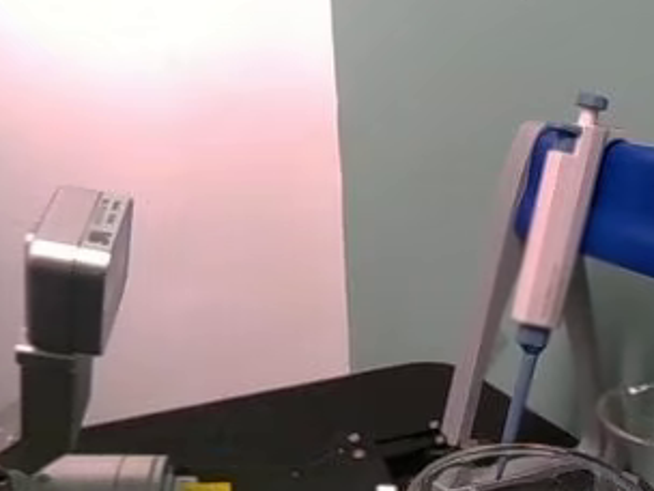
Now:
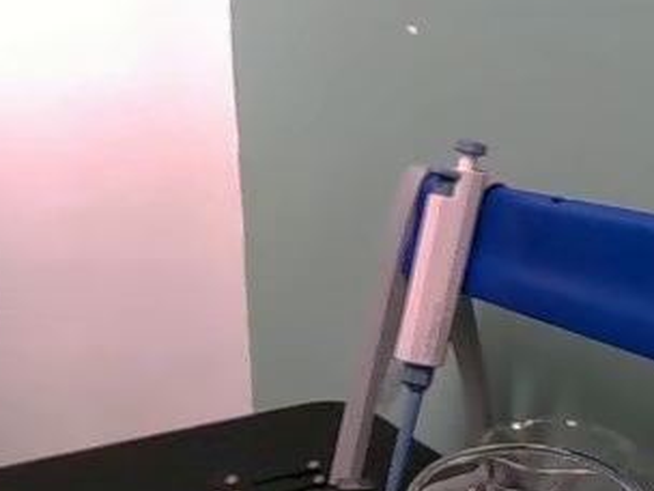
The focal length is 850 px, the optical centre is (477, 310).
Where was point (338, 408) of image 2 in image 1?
[447, 369]
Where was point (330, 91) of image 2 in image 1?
[433, 48]
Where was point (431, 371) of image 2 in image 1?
[547, 332]
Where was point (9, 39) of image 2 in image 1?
[119, 2]
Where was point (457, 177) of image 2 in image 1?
[578, 132]
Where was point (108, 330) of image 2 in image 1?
[212, 289]
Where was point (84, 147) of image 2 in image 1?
[190, 108]
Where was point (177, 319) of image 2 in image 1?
[278, 279]
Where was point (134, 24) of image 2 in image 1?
out of view
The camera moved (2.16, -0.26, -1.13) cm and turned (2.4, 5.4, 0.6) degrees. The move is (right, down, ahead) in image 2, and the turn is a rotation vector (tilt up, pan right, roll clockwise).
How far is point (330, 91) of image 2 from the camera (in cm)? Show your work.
Match in image 1: (433, 48)
Lens distortion: small
Corrected for the turn = (433, 48) rotated by (-2.4, -5.4, -0.6) degrees = (350, 85)
Disparity in x = 350 − 330 = 20 px
Pixels from centre = 350 − 477 = -127 px
Depth = (focal length × move right − pixels from centre × move ahead) / disparity = (850 × 2.16 − (-127) × (-1.13)) / 20 = (1836 − 143.51) / 20 = 1692.49 / 20 = 84.6 cm
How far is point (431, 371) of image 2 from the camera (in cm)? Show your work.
Match in image 1: (547, 332)
Lens distortion: small
Corrected for the turn = (547, 332) rotated by (-2.4, -5.4, -0.6) degrees = (467, 367)
Disparity in x = 467 − 431 = 36 px
Pixels from centre = 467 − 477 = -10 px
Depth = (focal length × move right − pixels from centre × move ahead) / disparity = (850 × 2.16 − (-10) × (-1.13)) / 36 = (1836 − 11.3) / 36 = 1824.7 / 36 = 50.7 cm
